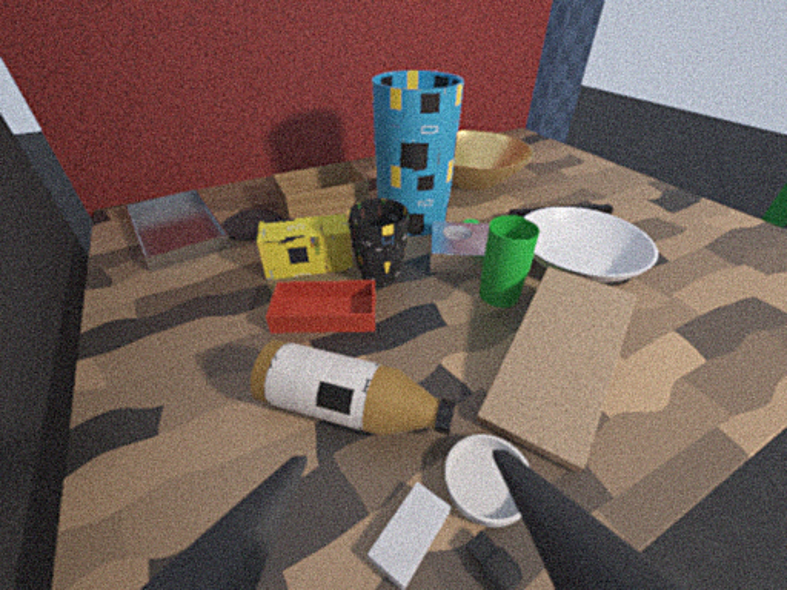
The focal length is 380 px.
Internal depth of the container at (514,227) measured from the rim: 96 millimeters
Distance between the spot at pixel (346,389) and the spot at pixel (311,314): 140 millimeters
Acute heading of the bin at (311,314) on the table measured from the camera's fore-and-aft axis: 88 degrees
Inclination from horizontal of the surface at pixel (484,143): 51 degrees
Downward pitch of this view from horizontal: 40 degrees
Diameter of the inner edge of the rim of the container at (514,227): 55 millimeters
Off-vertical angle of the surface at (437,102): 0 degrees
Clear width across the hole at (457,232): 43 millimeters
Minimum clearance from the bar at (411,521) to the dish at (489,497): 5 millimeters
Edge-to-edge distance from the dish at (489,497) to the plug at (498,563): 5 millimeters
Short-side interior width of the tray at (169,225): 111 millimeters
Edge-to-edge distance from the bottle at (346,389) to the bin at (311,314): 51 millimeters
